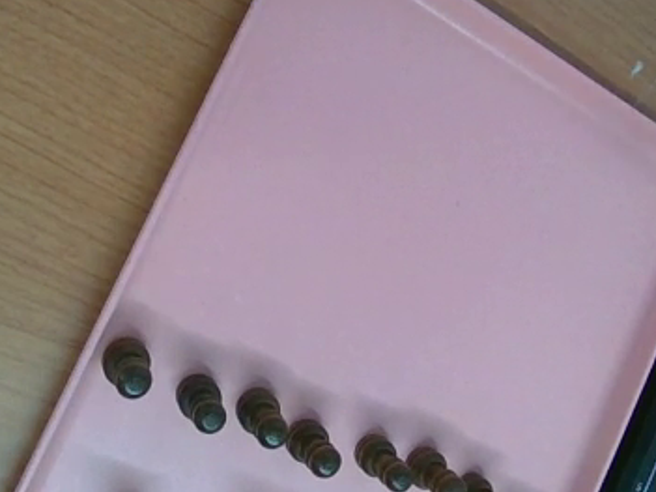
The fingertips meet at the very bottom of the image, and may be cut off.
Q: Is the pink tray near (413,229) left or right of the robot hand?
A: Right, judging by the image.
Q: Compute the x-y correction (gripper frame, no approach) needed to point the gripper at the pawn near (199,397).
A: The in-plane displacement from the gripper axis to the pawn near (199,397) amounts to 4.2 cm to the left and 8.6 cm down.
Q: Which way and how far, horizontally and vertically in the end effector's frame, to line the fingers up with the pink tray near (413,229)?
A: Shift 3.5 cm to the right and 5.1 cm down.
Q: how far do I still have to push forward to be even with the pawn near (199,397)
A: 12.6 cm more.
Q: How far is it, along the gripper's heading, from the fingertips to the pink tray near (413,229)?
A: 18.4 cm forward.
